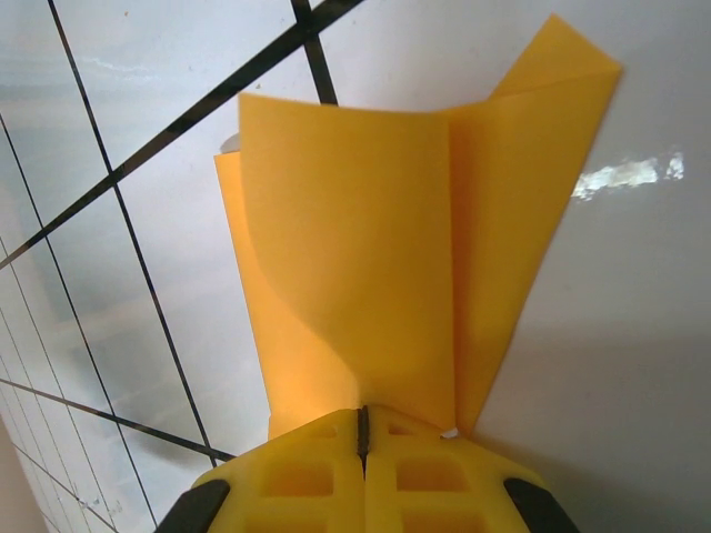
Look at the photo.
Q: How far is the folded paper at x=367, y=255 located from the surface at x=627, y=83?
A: 0.044 m
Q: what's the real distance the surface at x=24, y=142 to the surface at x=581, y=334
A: 0.230 m
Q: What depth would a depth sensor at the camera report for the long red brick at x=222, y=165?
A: not in the image
